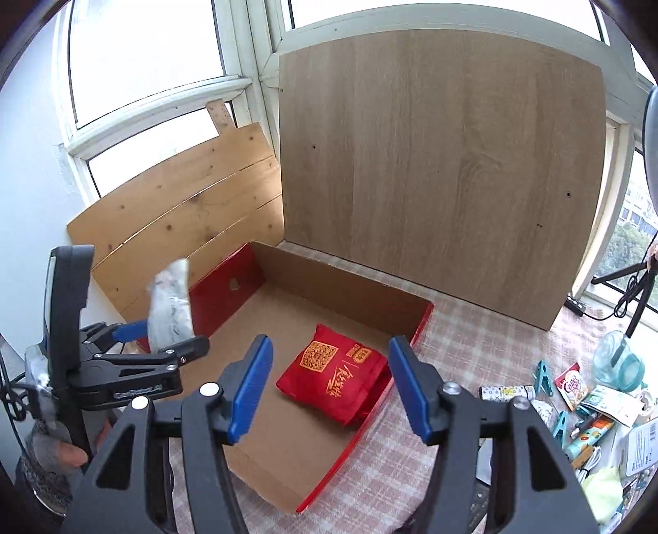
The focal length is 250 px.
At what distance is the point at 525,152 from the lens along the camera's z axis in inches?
8.45

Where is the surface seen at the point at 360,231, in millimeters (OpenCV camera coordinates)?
(52, -72, 426)

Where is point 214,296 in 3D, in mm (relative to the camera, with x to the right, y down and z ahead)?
(-177, 35, 359)

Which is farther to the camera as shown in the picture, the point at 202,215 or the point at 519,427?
the point at 202,215

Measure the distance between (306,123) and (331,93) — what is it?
0.243ft

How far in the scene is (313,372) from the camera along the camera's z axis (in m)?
0.26

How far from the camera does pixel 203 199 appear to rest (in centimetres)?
41.1

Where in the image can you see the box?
(420, 325)

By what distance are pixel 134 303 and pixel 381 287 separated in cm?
39.1

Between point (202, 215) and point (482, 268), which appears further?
point (202, 215)

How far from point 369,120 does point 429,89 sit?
0.343 ft

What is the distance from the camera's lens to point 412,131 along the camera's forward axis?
296 millimetres

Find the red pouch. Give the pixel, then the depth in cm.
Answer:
(335,384), 24.4 cm

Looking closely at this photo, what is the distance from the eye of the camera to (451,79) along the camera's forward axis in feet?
0.74

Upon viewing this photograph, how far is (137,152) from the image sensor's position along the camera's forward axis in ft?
1.09

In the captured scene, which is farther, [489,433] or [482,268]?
[482,268]

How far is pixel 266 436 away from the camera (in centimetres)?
24.5

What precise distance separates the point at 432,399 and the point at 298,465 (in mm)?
234

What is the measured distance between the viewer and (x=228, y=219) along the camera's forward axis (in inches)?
17.89
